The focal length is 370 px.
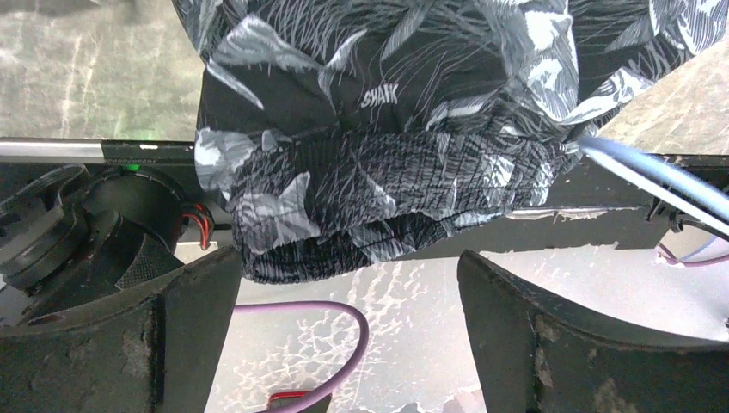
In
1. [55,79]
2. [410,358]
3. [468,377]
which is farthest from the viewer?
[468,377]

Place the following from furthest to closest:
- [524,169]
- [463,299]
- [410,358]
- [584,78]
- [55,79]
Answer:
[410,358], [55,79], [524,169], [584,78], [463,299]

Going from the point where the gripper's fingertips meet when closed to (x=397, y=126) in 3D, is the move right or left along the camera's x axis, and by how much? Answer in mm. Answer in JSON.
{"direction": "right", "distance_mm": 21}

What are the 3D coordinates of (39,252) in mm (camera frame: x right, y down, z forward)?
(-134, 18, 152)

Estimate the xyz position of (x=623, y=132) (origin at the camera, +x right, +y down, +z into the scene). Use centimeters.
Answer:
(24.8, -7.2, 35.0)

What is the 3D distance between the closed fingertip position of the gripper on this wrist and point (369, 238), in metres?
0.056

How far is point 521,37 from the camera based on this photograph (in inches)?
6.01

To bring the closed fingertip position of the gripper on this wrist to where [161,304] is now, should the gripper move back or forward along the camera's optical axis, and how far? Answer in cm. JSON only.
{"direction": "back", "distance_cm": 5.9}

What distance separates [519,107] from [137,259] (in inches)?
7.48

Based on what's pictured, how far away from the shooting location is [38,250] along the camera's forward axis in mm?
152

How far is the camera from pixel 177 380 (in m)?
0.099

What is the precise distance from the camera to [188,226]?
27.7 centimetres

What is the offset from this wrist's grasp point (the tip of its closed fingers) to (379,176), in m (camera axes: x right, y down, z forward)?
(0.013, -0.031, 0.009)

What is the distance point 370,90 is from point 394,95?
0.011 meters

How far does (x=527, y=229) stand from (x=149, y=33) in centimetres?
36.5

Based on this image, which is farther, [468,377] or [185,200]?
[468,377]

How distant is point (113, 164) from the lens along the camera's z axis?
0.255 m

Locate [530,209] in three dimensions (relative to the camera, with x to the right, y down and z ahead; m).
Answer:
(0.168, 0.001, 0.371)

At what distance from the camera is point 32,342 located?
0.055 metres

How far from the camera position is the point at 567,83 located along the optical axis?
0.168 m

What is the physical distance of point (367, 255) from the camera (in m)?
0.204

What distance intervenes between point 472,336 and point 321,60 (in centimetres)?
11.6

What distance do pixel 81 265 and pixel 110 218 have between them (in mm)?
37

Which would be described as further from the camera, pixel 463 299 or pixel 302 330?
pixel 302 330

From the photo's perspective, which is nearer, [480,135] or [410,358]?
[480,135]

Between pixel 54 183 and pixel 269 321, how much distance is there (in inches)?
8.39

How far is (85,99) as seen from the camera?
233 mm
